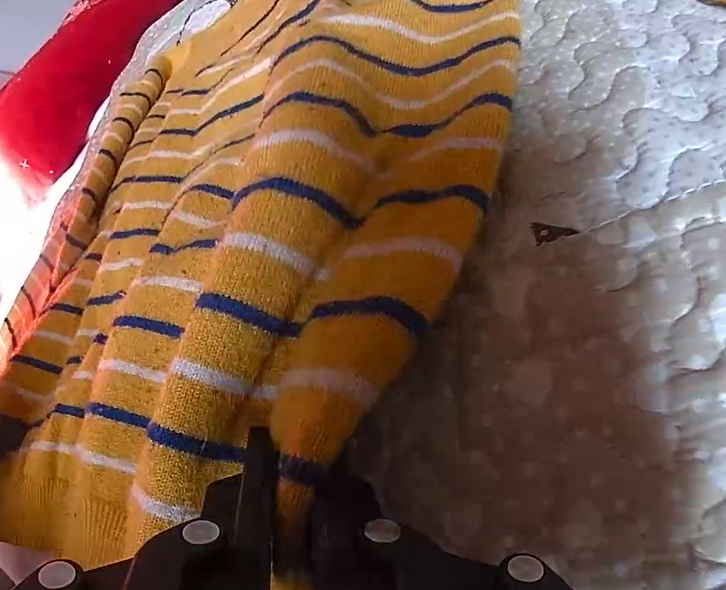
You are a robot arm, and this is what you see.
the point at (509,424) z distance from camera	4.3 inches
the point at (211,427) depth estimate	4.6 inches
foreground pick, the point at (424,20) vs the point at (594,582)	the point at (594,582)
more remote of the point at (276,18) and the point at (188,412)	the point at (276,18)
depth reading for the point at (433,91)	6.6 inches
